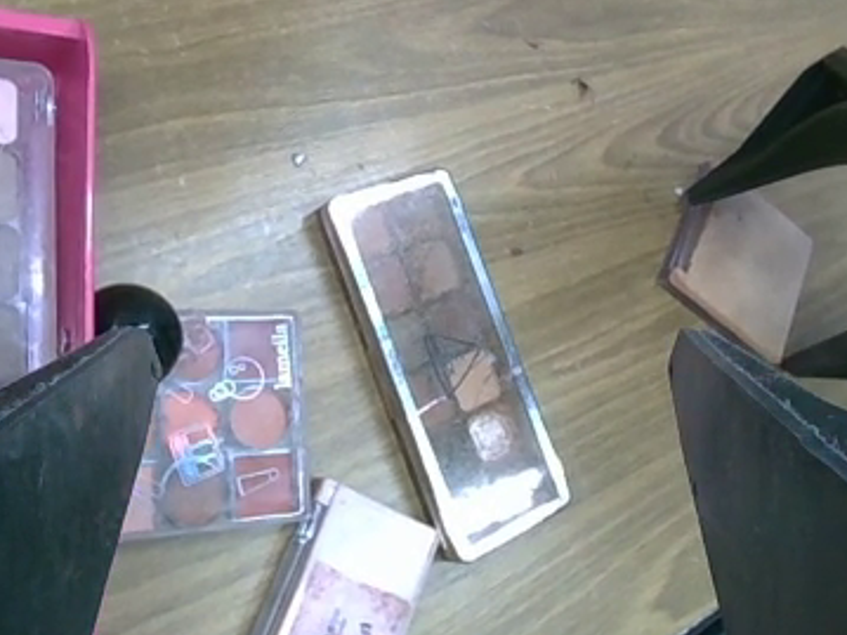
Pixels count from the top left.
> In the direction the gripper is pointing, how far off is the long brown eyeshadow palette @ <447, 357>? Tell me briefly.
The long brown eyeshadow palette @ <447, 357>: 91 millimeters.
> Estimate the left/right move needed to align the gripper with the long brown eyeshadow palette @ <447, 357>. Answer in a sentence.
It's 6 millimeters to the right.
